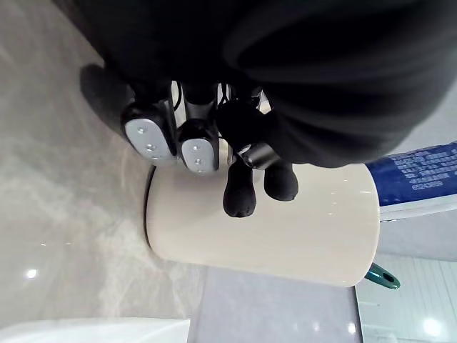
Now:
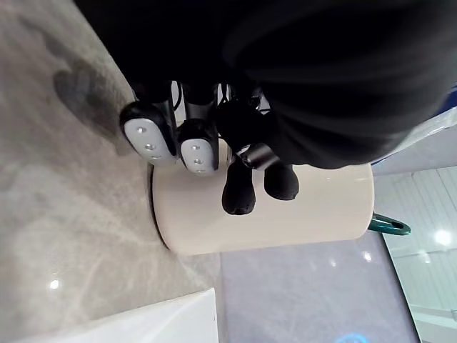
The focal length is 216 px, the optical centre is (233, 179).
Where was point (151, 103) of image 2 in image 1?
on the gripper
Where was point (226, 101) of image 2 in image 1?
on the gripper
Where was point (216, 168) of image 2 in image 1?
on the gripper
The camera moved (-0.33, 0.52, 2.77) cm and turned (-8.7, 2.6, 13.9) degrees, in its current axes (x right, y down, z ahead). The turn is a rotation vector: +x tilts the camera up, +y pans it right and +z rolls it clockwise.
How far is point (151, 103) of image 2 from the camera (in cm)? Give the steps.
Match in image 1: it moves with the camera, so can't triangulate
Depth ≈ 8.8 cm
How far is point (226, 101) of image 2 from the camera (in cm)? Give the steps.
Match in image 1: it moves with the camera, so can't triangulate
Depth ≈ 10.0 cm
